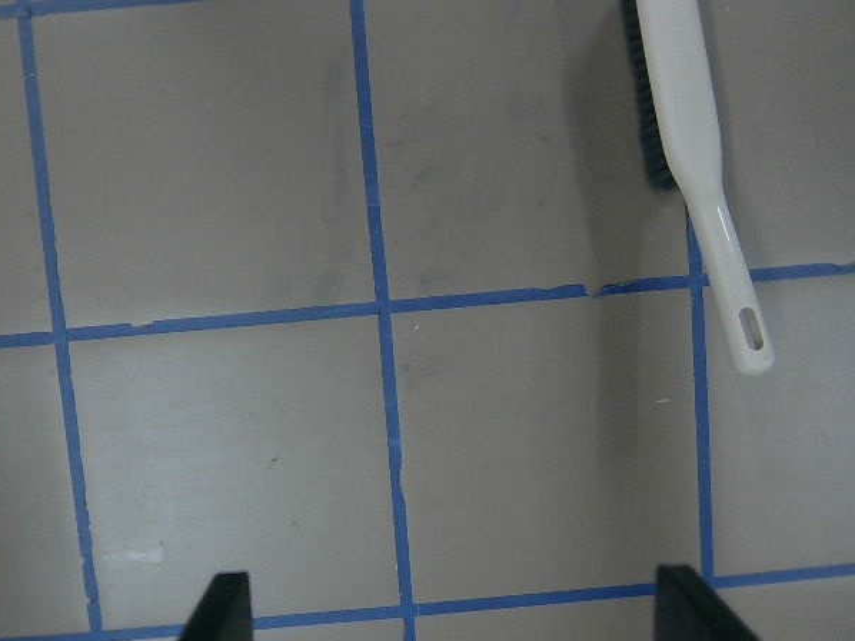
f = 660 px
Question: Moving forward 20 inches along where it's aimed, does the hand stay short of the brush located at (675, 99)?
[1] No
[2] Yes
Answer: [1] No

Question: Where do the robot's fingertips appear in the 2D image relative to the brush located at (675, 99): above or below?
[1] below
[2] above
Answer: [1] below

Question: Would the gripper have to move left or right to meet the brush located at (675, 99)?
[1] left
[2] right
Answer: [2] right

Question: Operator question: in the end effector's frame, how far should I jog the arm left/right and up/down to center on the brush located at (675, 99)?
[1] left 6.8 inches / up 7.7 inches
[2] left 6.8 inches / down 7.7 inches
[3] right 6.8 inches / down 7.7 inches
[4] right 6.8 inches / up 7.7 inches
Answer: [4] right 6.8 inches / up 7.7 inches

